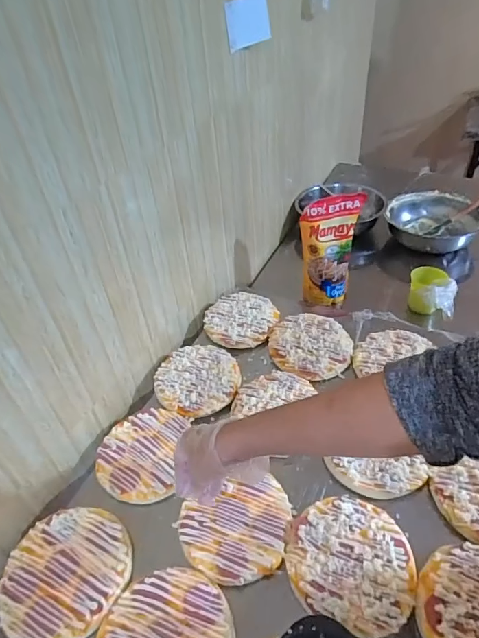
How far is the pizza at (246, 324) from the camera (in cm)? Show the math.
Edges: (203, 320), (278, 320)
Physical size ≈ 15.4 cm
Size in the image = 278 − 203 = 75 px
Focal length ≈ 420 px
Depth = focal length × physical size / size in the image = 420 × 15.4 / 75 = 86.2 cm
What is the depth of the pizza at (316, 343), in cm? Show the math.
Edges: (267, 347), (353, 347)
Physical size ≈ 15.8 cm
Size in the image = 353 − 267 = 86 px
Depth = focal length × physical size / size in the image = 420 × 15.8 / 86 = 77.2 cm
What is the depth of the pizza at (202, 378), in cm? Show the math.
Edges: (153, 382), (241, 382)
Physical size ≈ 15.3 cm
Size in the image = 241 − 153 = 88 px
Depth = focal length × physical size / size in the image = 420 × 15.3 / 88 = 73.0 cm
